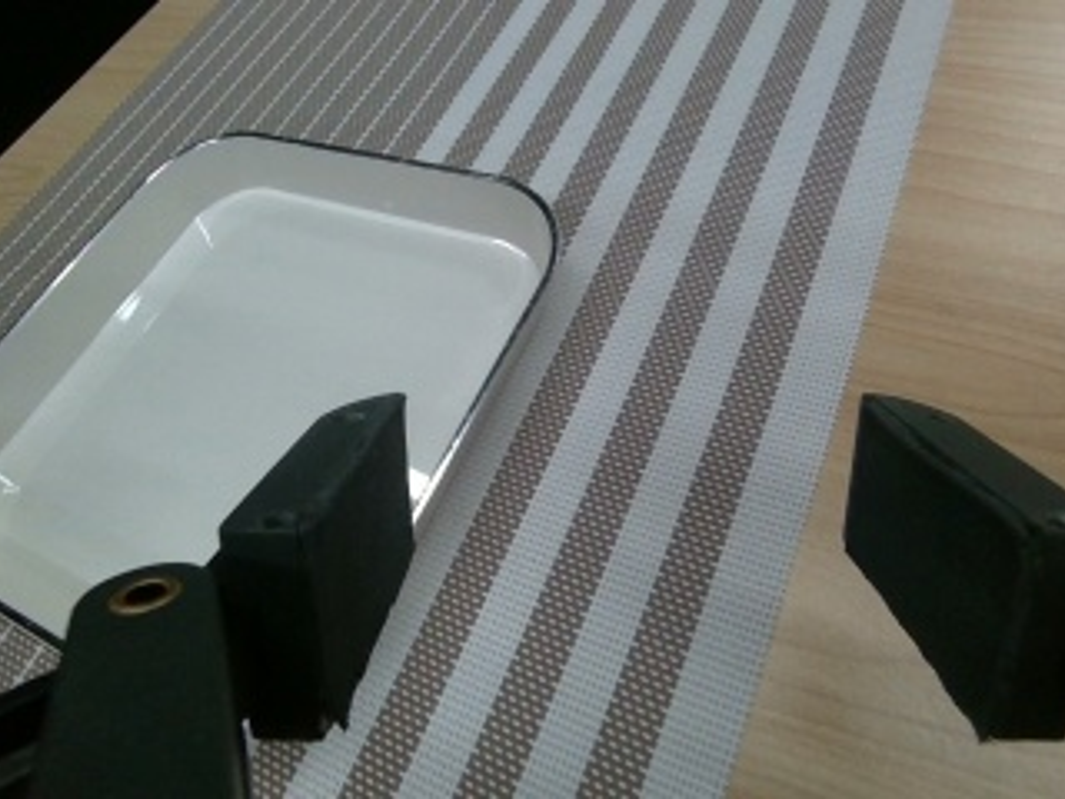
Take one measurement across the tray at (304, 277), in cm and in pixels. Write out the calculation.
True size ≈ 15.3 cm
Edge pixels: (38, 626), (439, 168)
Size in pixels = √((439 − 38)² + (626 − 168)²) = 609 px
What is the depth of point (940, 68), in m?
0.21
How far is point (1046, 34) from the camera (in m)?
0.21
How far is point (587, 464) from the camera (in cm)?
17.2
